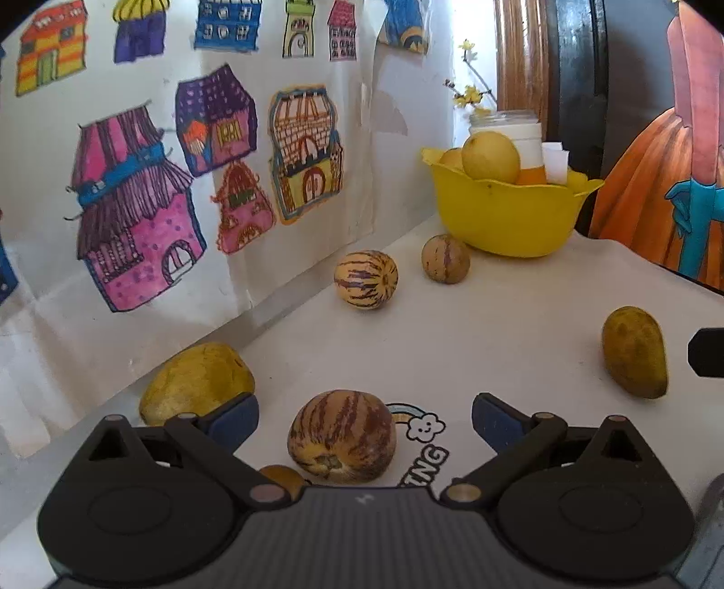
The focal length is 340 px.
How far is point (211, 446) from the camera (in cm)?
7.7
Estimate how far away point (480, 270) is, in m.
0.333
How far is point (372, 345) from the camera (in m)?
0.252
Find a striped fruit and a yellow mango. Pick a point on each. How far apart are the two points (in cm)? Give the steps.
Striped fruit: at (343, 435), depth ≈ 14.2 cm
Yellow mango: at (196, 383), depth ≈ 15.9 cm
Gap across the image ≈ 8.1 cm
Depth gap = 15.9 - 14.2 = 1.7 cm
Total distance = sqrt(gap across the image^2 + depth gap^2) = sqrt(8.1^2 + 1.7^2) = 8.3 cm
